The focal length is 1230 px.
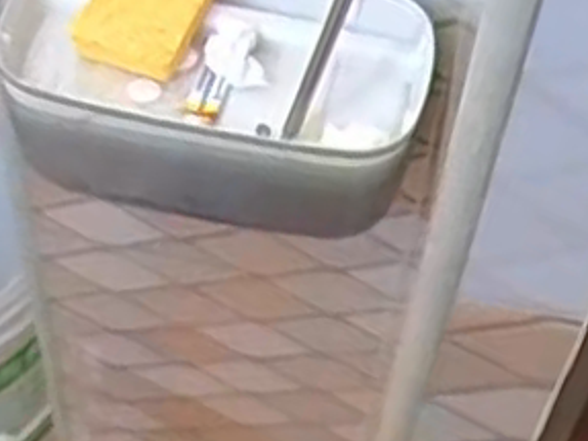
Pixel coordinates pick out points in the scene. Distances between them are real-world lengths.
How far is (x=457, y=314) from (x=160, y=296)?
447mm

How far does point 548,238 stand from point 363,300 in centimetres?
42.1

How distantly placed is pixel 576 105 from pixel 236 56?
238mm

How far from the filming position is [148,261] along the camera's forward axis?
98.0 cm

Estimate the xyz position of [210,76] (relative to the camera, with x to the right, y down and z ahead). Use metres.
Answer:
(-0.046, -0.078, 0.670)

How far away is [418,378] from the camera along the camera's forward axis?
0.658 meters

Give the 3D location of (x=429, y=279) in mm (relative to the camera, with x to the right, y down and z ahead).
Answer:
(65, 28, 589)

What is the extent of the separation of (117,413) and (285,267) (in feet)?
1.009

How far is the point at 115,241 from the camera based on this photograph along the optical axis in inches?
38.13

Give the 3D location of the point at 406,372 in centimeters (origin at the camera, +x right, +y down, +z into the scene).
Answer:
(6.0, 8.1, 66.1)

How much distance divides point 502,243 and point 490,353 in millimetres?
91

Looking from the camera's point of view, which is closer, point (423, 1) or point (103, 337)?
point (423, 1)

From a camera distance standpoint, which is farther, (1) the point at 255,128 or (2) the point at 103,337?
(2) the point at 103,337

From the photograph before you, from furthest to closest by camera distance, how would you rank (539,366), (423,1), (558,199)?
(423,1) > (539,366) > (558,199)

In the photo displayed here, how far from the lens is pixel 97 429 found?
1.217m

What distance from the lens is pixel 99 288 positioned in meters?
1.020

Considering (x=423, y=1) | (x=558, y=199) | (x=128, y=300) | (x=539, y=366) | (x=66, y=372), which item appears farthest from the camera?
(x=66, y=372)

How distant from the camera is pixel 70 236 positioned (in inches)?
38.56

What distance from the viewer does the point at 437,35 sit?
0.720 m

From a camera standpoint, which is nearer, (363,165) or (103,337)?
(363,165)

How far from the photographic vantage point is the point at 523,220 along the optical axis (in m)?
0.535

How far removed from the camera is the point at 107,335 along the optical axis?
1.071 m
